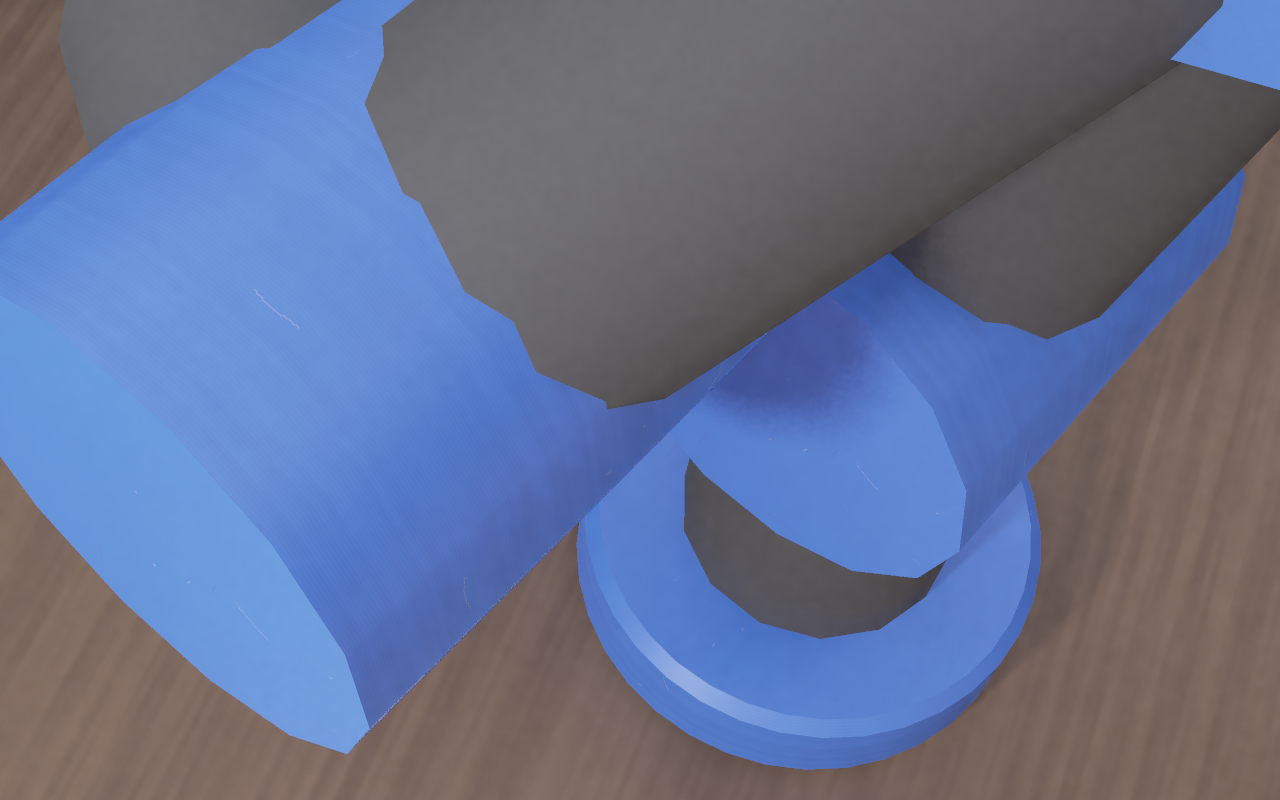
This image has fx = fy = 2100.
Which of the two, point 913,129 or point 812,443, is further from the camera?
Answer: point 812,443
In this picture, how far from the camera is point 605,188? Give it in m. Number only.
Answer: 0.316
What's the range from the camera to point 898,686? Give it in m. Number only.
Answer: 0.598
So how far is point 743,569 from point 784,755? Give it in m. Number only.
Answer: 0.061
the depth at point 1012,603? Give it in m. Number only.
Answer: 0.614
